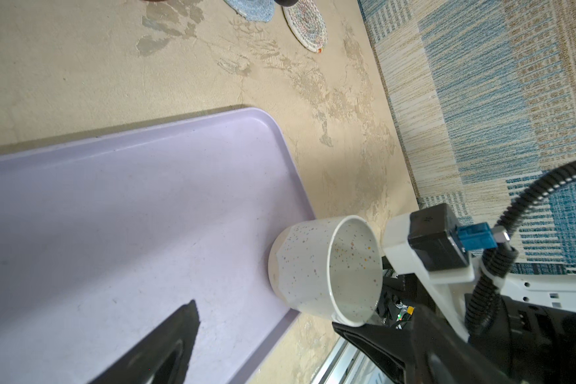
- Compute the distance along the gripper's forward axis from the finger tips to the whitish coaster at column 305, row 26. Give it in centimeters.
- ~38.3 centimeters
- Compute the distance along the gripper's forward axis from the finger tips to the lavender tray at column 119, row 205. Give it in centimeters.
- ~8.5 centimeters
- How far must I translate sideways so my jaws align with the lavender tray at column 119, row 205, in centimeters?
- Left by 13.7 centimeters
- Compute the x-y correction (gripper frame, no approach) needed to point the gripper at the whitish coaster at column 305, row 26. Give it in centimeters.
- Right by 0.8 centimeters / up by 15.2 centimeters
